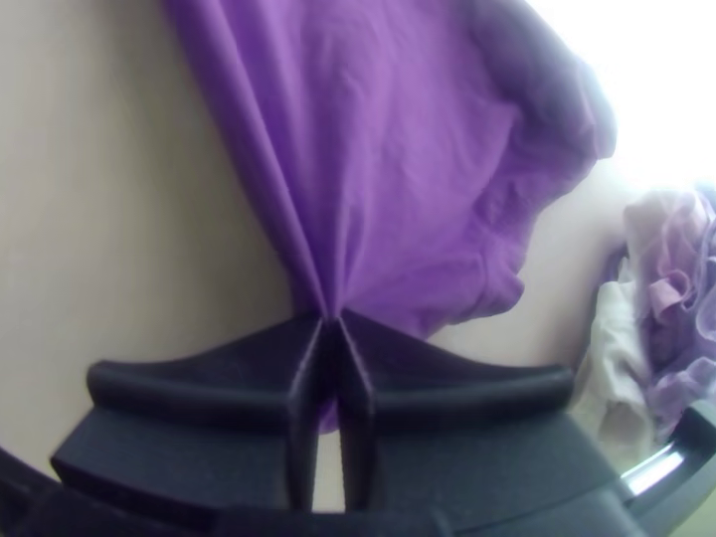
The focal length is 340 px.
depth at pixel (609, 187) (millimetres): 254
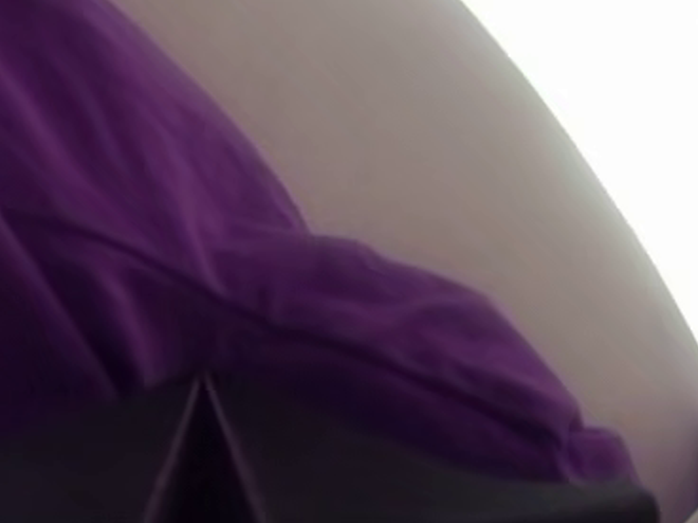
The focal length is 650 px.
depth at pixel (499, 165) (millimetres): 251
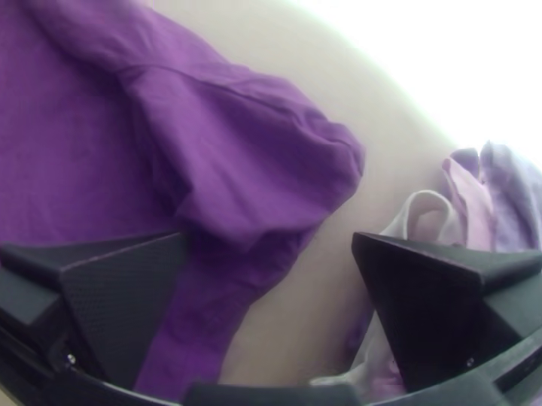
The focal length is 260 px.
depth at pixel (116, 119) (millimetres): 140
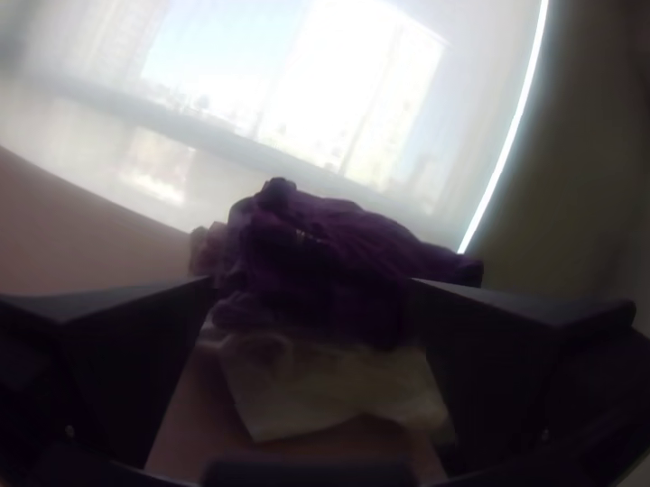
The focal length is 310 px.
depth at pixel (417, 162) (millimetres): 702
